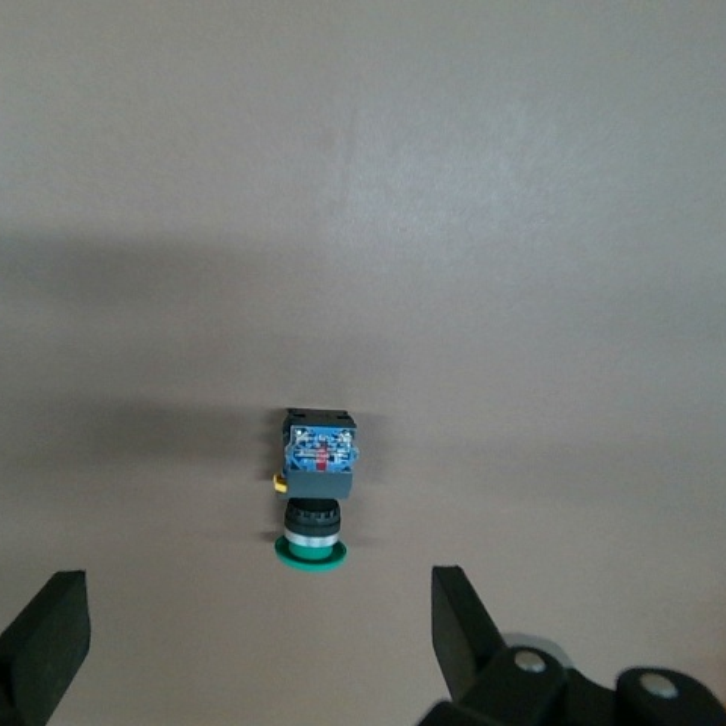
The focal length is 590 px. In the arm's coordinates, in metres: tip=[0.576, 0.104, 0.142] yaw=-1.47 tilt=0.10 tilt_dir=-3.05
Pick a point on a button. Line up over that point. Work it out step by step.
Button: at (315, 469)
Spot straight below the gripper: (275, 418)
Gap right in the image ≈ 0.019 m
Gap up in the image ≈ -0.017 m
Image right, in the arm's axes = (cos(yaw), sin(yaw)) = (cos(-1.47), sin(-1.47)) = (0.101, -0.995)
Image up, in the arm's axes = (-sin(yaw), cos(yaw)) = (0.995, 0.101)
Move = gap right × image right + gap up × image up = 0.019 × (0.101, -0.995) + (-0.017) × (0.995, 0.101) = (-0.015, -0.021) m
New position = tip + move = (0.576, 0.104) + (-0.015, -0.021) = (0.561, 0.083) m
Length of the move = √((-0.015)² + (-0.021)²) = 0.026 m
Lined up to begin with (within 0.02 m)? 0.026 ≥ 0.02, so no
